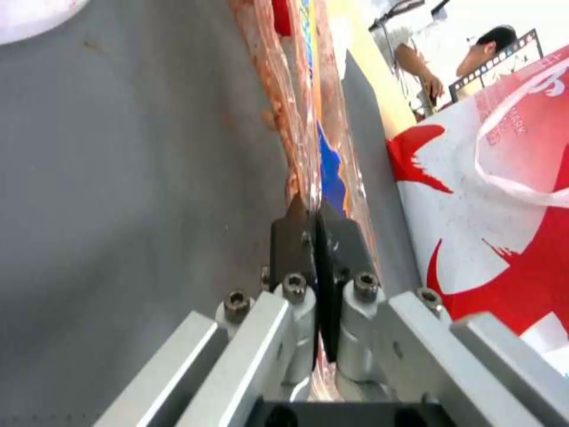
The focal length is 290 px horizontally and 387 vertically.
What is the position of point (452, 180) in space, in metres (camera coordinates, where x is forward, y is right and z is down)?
(0.378, 0.222, -0.035)

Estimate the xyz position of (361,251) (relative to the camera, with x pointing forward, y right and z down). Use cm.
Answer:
(10.9, 2.9, 1.0)

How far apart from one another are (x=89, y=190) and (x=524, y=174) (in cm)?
39.3

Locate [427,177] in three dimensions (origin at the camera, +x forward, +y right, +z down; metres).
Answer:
(0.407, 0.204, -0.041)

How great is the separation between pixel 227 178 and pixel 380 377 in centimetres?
11.7

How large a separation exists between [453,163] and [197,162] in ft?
1.156

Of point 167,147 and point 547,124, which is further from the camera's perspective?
point 547,124

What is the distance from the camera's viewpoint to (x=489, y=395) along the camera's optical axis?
0.058 metres

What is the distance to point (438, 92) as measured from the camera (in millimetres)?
1540

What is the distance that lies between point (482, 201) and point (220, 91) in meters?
0.324

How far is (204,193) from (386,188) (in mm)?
328

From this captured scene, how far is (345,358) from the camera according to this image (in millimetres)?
99

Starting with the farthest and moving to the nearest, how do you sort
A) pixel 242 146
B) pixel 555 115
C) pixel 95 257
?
pixel 555 115 → pixel 242 146 → pixel 95 257

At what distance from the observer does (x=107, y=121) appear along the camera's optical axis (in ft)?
0.408

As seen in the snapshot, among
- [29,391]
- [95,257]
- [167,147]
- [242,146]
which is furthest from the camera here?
[242,146]

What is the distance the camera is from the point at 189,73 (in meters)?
0.174

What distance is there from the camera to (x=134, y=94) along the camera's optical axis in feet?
0.456

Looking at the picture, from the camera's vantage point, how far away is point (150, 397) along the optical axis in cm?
6.3

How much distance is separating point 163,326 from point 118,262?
0.026 metres

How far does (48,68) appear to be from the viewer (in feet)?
0.367

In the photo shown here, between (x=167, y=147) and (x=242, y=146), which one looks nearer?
(x=167, y=147)

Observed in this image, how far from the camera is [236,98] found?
204 mm
